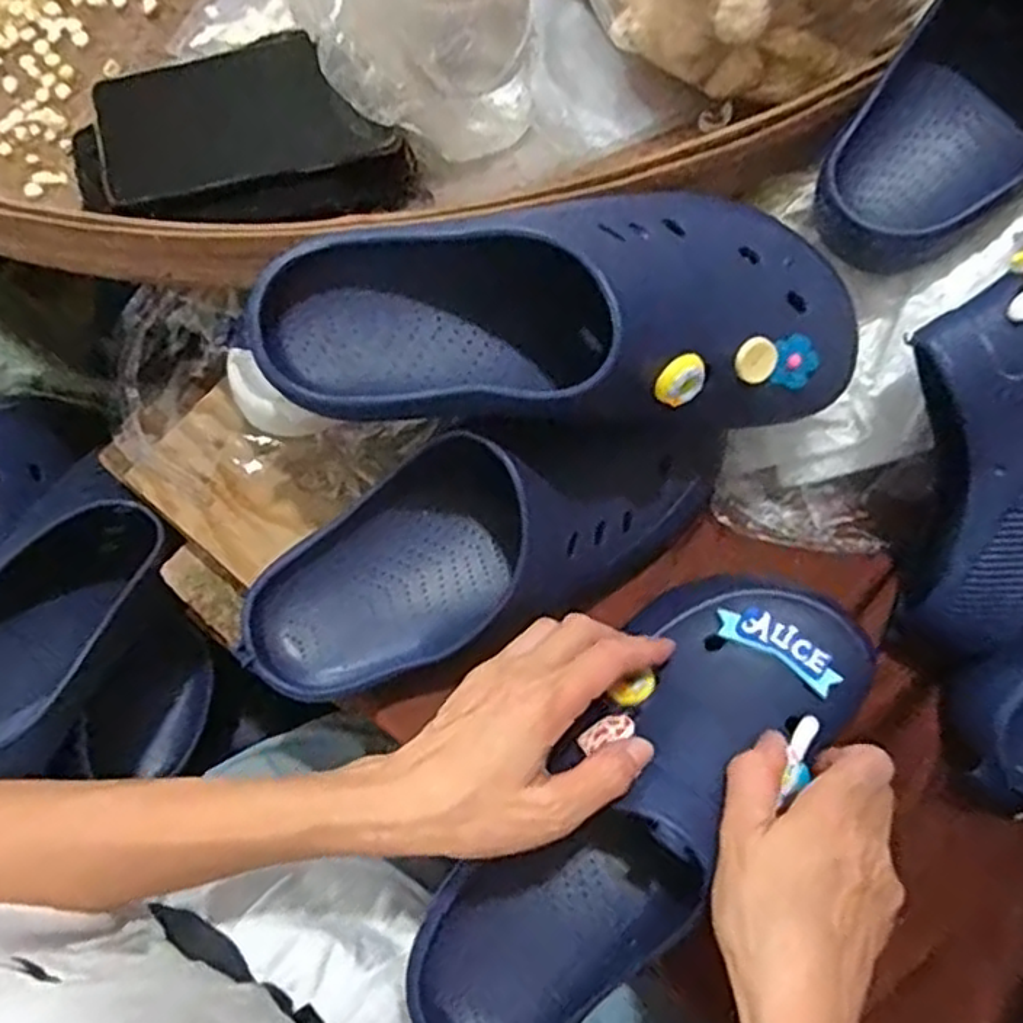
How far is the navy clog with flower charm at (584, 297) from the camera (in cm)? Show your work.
Endpoints: (241, 316), (859, 328)
Real size ≈ 30.4 cm
Size in pixels = √((859 − 241)² + (328 − 316)²) = 618 px
Focal length ≈ 840 px
Depth = focal length × real size / size in pixels = 840 × 30.4 / 618 = 41.3 cm
